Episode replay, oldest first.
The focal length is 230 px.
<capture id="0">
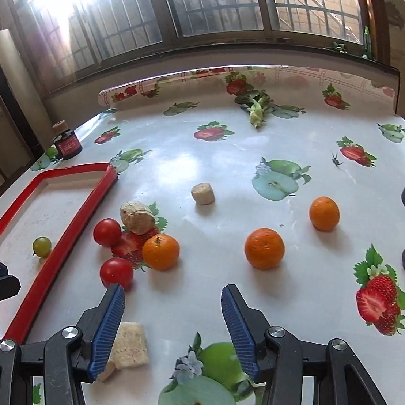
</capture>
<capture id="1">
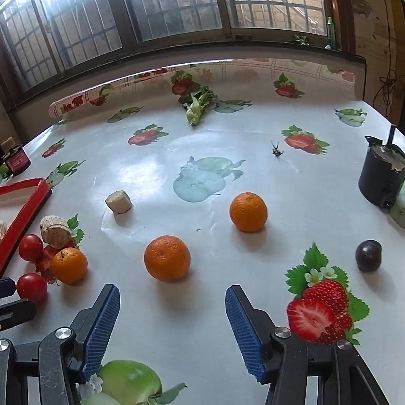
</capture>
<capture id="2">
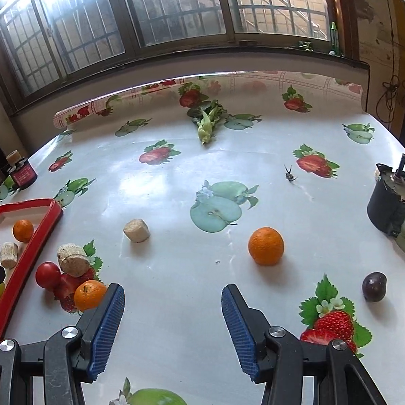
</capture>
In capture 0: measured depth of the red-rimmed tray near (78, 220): 27.1 cm
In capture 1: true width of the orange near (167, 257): 3.7 cm
